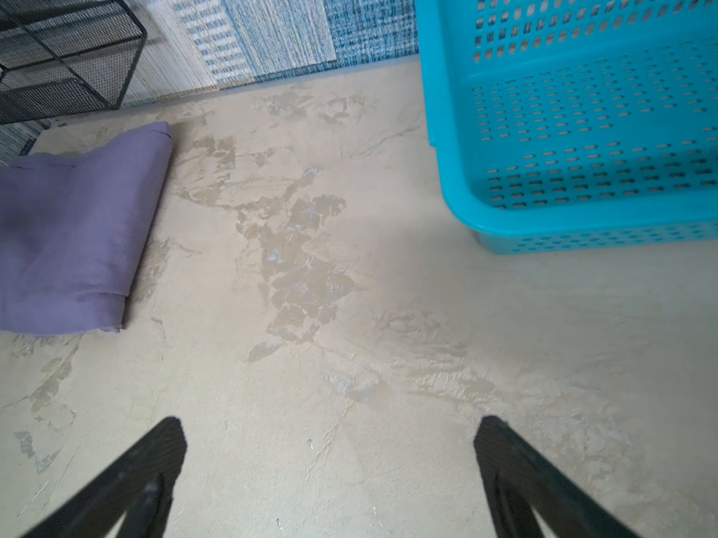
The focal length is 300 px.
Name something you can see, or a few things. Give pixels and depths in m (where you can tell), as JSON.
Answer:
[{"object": "trousers", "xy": [54, 232], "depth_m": 0.377}, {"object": "black mesh rack", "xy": [21, 56]}, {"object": "teal plastic basket", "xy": [432, 93], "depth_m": 0.200}]

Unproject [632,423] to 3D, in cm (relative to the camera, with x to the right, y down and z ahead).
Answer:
(16.9, 9.0, 20.7)

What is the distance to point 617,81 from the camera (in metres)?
0.293

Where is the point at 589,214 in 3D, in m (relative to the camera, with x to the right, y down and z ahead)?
(0.106, -0.024, 0.152)

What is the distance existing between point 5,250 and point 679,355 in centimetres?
71.9

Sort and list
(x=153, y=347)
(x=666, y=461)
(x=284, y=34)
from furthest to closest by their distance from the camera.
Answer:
1. (x=284, y=34)
2. (x=153, y=347)
3. (x=666, y=461)

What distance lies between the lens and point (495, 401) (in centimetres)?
22.4

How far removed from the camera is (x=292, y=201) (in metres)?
0.328

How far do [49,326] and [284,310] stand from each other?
0.289 meters

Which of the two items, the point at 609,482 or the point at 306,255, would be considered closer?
the point at 609,482

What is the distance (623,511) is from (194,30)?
2.021 ft

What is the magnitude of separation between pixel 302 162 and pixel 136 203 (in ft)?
0.696

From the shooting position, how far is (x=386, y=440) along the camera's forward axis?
22.7 cm

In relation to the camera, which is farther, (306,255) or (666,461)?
(306,255)

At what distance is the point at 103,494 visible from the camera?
60 mm

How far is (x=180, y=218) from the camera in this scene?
1.179 feet

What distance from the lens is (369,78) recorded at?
37.2 centimetres

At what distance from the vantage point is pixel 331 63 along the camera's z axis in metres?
0.419
